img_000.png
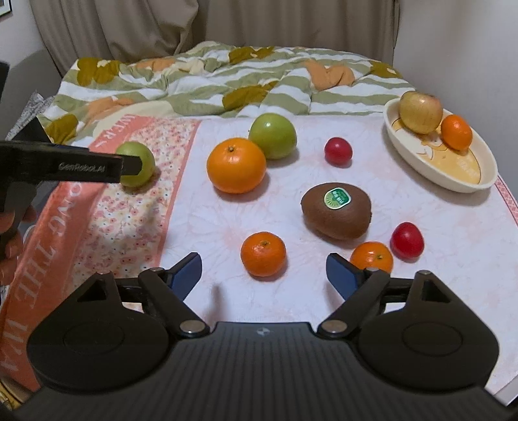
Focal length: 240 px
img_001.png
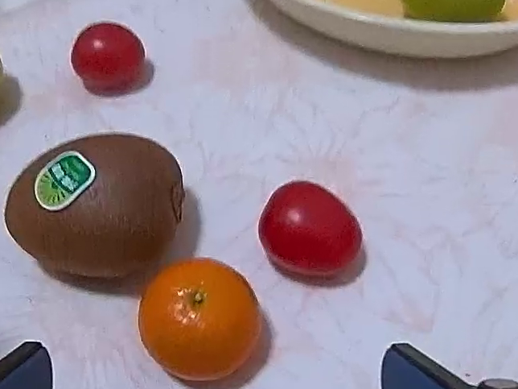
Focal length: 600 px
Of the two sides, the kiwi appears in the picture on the left.
